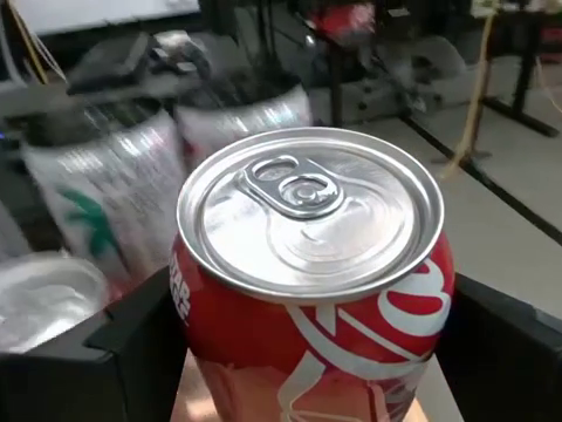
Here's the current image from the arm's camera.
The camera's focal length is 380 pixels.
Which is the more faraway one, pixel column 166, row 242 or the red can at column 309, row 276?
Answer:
Pixel column 166, row 242
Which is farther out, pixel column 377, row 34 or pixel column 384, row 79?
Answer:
Pixel column 384, row 79
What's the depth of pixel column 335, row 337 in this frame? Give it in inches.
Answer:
2.9 inches
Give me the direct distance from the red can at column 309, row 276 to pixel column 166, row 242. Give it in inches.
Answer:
3.7 inches
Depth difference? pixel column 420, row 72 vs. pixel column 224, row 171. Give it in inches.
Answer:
108.9 inches
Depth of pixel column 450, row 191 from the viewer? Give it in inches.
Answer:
81.9 inches
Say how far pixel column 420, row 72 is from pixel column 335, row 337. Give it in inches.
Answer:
124.6 inches
